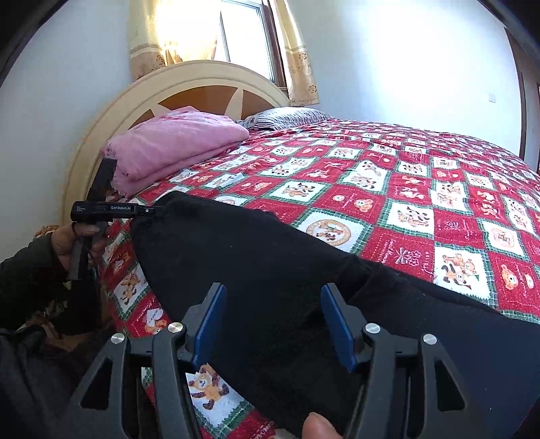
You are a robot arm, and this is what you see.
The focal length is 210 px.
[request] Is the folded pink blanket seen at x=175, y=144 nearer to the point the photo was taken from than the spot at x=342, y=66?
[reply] Yes
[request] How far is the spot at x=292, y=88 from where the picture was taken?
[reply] That's 1.515 m.
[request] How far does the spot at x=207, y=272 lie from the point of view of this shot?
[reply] 0.210 m, roughly.
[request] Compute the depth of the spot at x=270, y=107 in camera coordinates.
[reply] Somewhere near 1.438 m.
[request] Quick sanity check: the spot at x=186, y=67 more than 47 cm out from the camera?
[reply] Yes
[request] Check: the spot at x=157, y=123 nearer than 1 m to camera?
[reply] Yes
